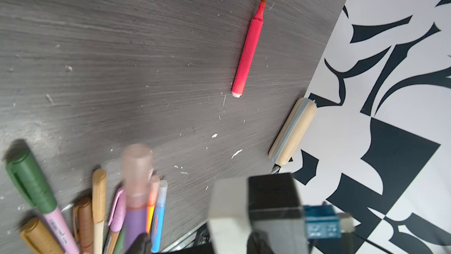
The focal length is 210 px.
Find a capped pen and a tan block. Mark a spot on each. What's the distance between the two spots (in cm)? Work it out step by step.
Capped pen: pixel (135, 220), depth: about 25.3 cm
Tan block: pixel (292, 131), depth: about 53.2 cm
Gap in the image plane: about 33.0 cm
Depth gap = 53.2 - 25.3 = 27.9 cm
Straight-line distance = sqrt(gap in the image plane^2 + depth gap^2) = sqrt(33.0^2 + 27.9^2) = 43.2 cm
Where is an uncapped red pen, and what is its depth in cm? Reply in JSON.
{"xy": [246, 52], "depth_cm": 27.9}
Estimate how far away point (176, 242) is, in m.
0.408
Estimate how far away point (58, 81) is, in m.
0.149
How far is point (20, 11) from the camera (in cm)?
12.1
